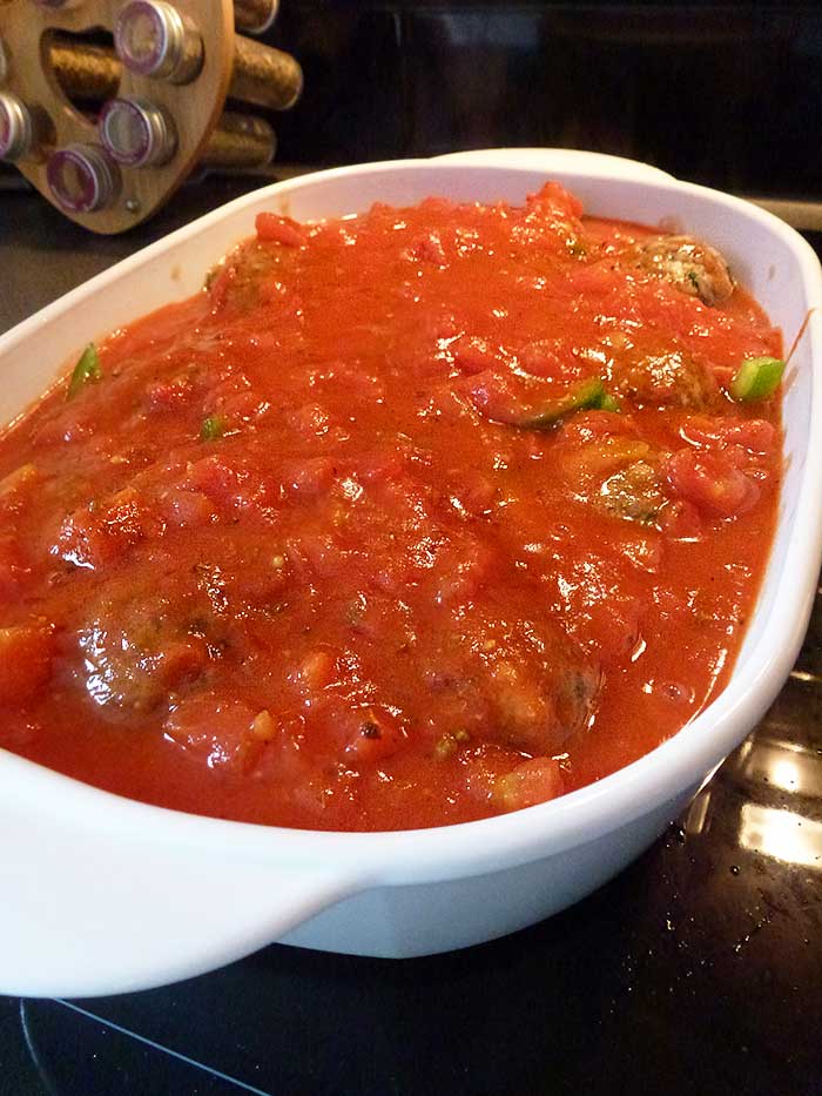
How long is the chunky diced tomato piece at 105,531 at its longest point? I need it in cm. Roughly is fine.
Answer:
3 centimeters
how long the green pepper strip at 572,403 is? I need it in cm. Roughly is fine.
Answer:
3 centimeters
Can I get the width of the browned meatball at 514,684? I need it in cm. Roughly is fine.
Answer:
5 centimeters
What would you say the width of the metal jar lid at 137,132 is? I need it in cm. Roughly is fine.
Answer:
4 centimeters
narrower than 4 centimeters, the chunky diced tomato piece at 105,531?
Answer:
Yep
